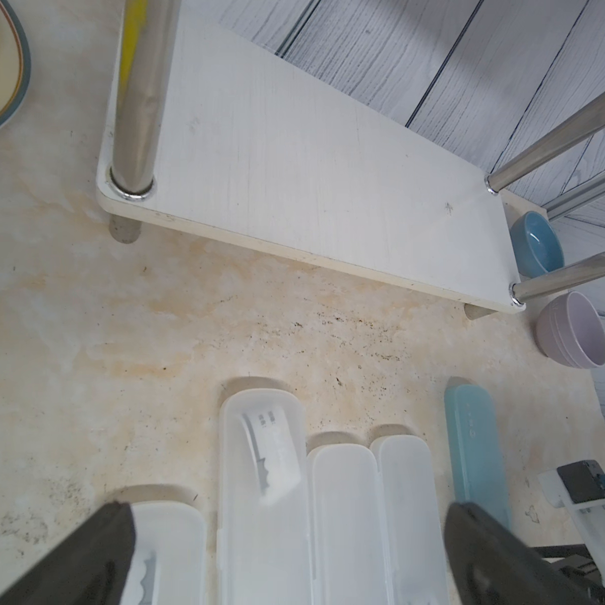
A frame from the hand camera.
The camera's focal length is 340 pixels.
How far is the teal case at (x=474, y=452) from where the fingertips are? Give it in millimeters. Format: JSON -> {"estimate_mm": 409}
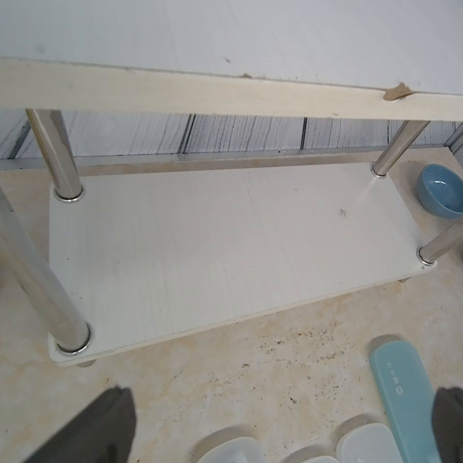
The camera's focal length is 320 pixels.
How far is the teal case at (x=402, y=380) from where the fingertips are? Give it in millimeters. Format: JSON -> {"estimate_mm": 406}
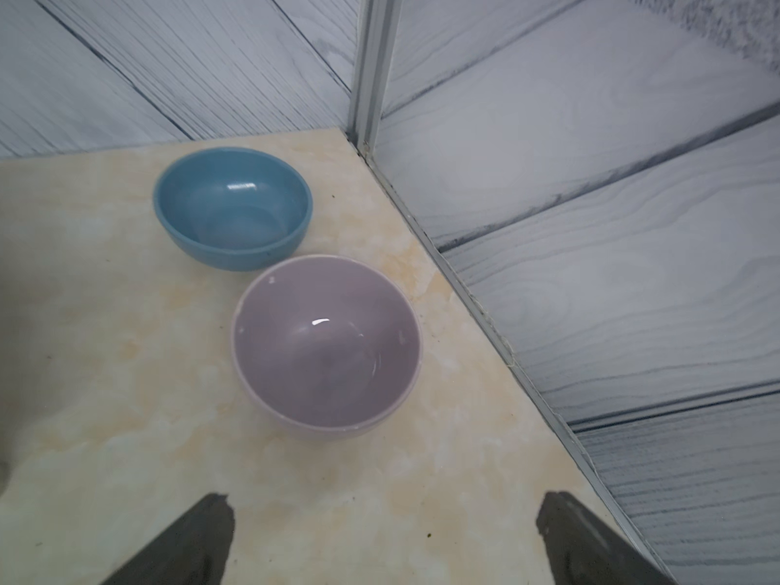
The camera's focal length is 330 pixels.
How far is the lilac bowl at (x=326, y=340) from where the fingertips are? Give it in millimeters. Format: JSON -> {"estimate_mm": 158}
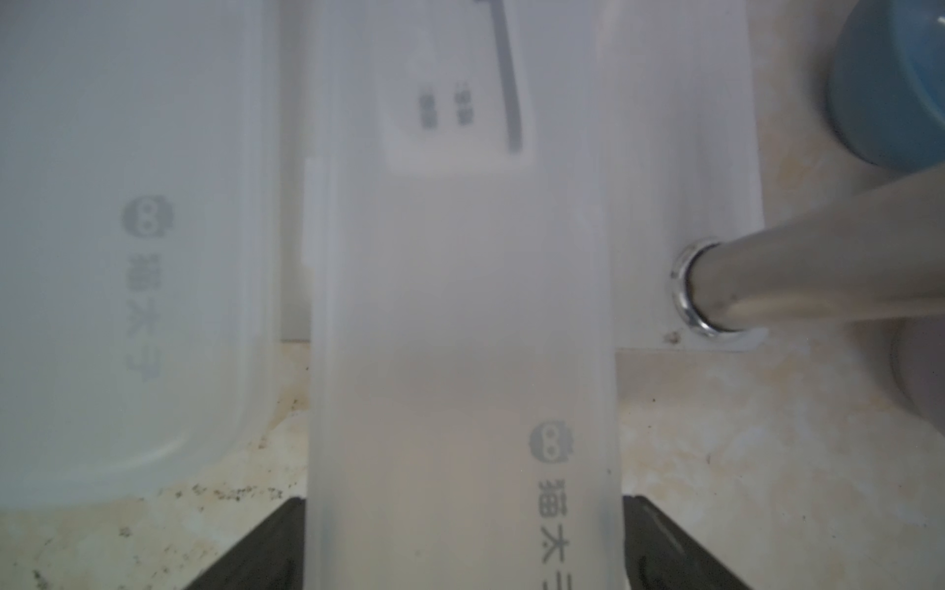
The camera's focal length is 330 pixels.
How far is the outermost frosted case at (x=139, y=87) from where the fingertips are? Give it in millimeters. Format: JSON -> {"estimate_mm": 143}
